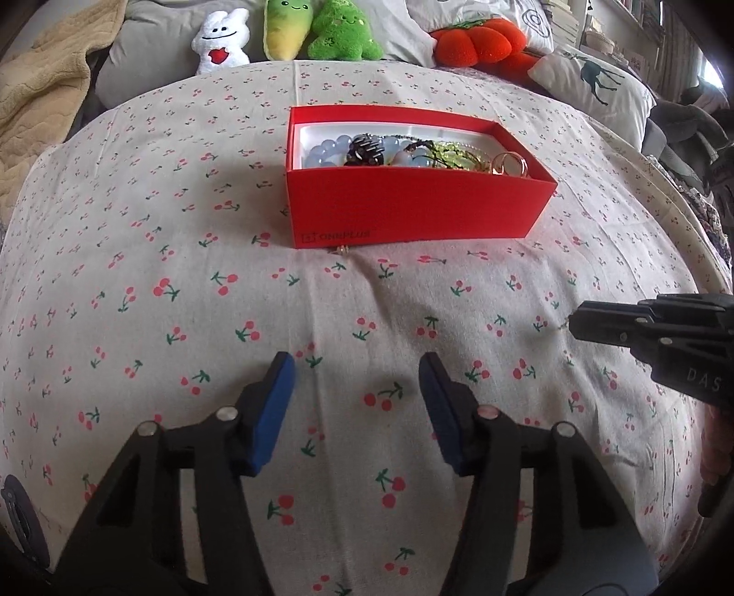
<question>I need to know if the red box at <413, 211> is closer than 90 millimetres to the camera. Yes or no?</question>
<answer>No.</answer>
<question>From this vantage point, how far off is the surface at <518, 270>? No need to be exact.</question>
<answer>The camera is 165 millimetres from the surface at <518, 270>.</answer>
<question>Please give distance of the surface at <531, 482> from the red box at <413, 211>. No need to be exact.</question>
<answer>~160 millimetres</answer>
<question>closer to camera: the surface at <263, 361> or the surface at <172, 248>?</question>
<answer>The surface at <263, 361>, I think.</answer>
